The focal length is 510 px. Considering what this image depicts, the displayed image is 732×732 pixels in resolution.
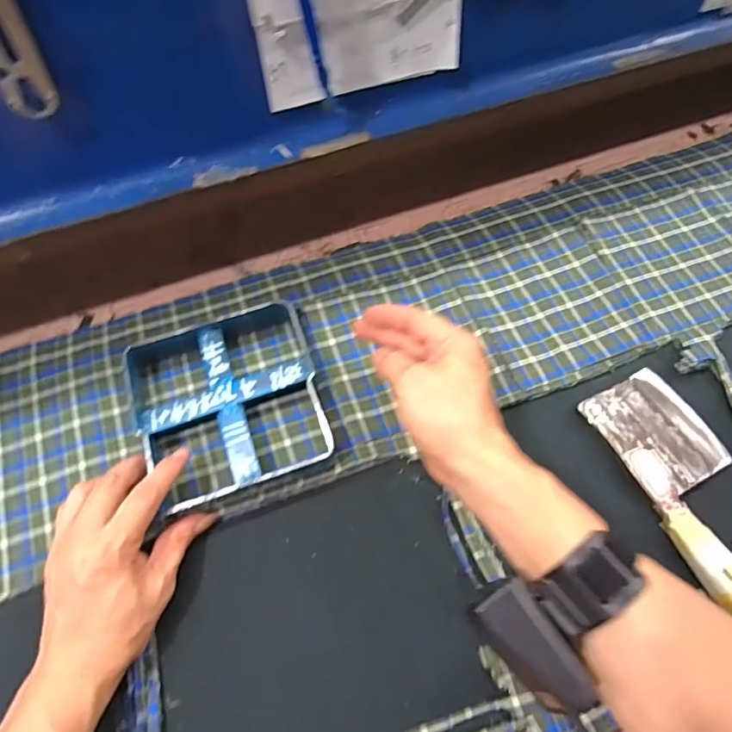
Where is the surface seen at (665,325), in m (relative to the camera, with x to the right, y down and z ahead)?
(0.277, -0.038, 0.470)

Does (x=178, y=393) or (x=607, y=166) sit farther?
(x=607, y=166)

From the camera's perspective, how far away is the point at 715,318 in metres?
0.474

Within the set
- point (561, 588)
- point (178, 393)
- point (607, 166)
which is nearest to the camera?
point (561, 588)

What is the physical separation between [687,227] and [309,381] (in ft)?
1.395

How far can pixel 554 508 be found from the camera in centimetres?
28.6

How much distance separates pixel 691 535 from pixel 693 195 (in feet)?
1.193

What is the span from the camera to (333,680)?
357 mm

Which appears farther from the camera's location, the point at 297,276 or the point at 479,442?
the point at 297,276

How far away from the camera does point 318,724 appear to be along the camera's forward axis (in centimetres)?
34.4

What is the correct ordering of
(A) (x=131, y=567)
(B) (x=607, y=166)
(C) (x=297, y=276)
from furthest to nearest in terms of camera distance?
(B) (x=607, y=166), (C) (x=297, y=276), (A) (x=131, y=567)

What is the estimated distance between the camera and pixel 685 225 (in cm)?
52.7

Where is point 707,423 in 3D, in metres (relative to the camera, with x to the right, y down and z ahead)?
(0.291, 0.049, 0.432)

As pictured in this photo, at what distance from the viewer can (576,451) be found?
0.421 meters

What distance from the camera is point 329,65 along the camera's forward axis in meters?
0.380

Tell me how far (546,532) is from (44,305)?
0.601 m

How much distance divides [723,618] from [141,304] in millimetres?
506

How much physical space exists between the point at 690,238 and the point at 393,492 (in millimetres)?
403

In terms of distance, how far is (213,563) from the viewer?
1.261 feet

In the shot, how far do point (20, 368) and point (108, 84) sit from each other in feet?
0.837

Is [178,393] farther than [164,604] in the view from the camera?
Yes

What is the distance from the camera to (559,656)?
266 millimetres

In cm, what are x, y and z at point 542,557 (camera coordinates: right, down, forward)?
(10.0, 10.9, 28.8)
